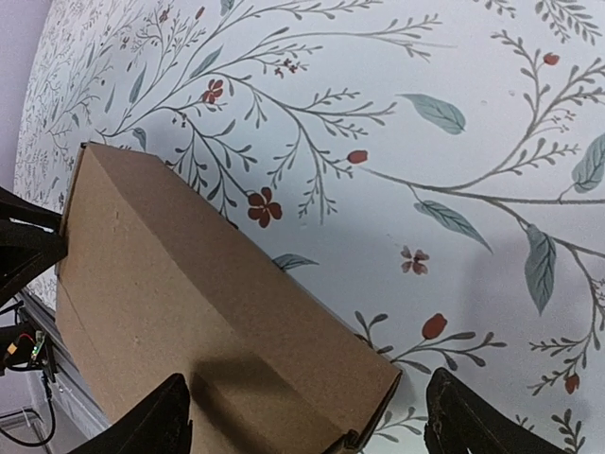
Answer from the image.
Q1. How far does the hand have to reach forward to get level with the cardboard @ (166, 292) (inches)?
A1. Projected onto the approach axis, the distance from the fingertips to the cardboard @ (166, 292) comes to 0.8 in.

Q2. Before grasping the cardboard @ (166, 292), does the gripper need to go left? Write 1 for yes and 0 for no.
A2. 1

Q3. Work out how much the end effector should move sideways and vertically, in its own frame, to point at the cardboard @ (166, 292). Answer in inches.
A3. The alignment correction needed for the cardboard @ (166, 292) in the end effector's frame is 1.9 in left and 0.9 in up.

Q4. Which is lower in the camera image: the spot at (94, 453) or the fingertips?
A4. In the camera image, the spot at (94, 453) appears lower than the fingertips.

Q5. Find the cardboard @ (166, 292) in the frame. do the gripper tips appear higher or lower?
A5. The gripper tips are lower in the frame.

